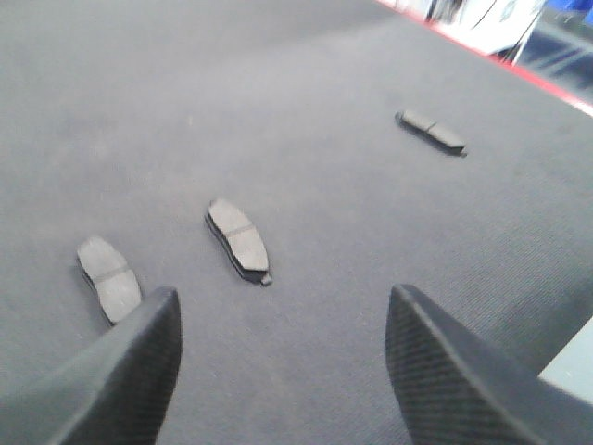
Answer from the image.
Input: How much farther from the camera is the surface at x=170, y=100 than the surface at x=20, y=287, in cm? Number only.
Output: 23.6
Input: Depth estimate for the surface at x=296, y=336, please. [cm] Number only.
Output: 39.7
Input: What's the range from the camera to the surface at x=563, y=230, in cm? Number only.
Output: 54.7
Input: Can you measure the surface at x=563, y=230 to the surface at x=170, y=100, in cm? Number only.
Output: 52.5
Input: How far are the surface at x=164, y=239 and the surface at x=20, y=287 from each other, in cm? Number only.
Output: 12.6
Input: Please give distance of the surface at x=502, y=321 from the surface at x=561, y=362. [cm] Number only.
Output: 5.9
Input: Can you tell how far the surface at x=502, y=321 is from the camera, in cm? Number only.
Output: 44.2
